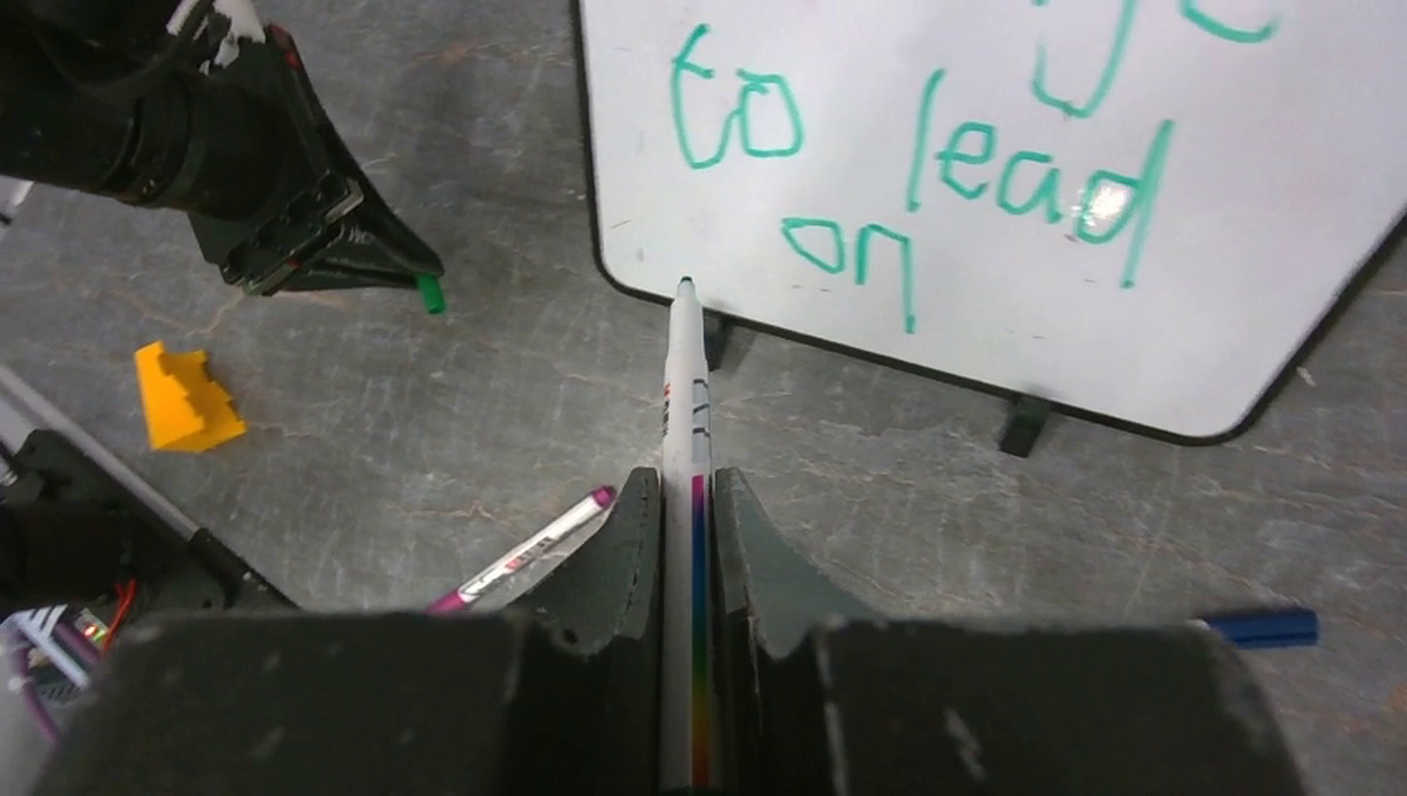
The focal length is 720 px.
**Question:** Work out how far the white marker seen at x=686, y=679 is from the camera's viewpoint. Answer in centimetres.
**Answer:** 9.7 cm

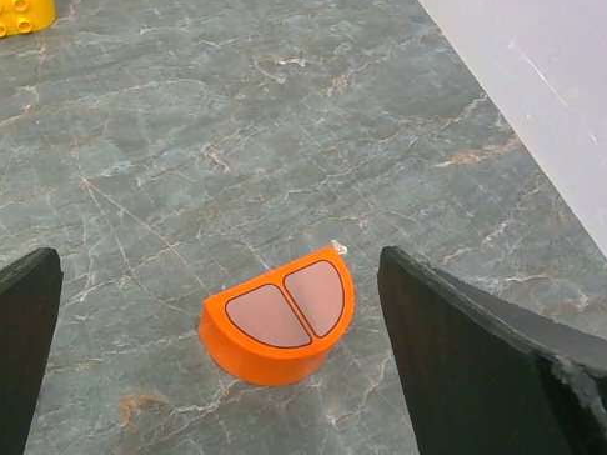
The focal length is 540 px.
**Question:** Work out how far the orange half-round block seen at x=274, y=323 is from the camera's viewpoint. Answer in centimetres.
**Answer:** 21.0 cm

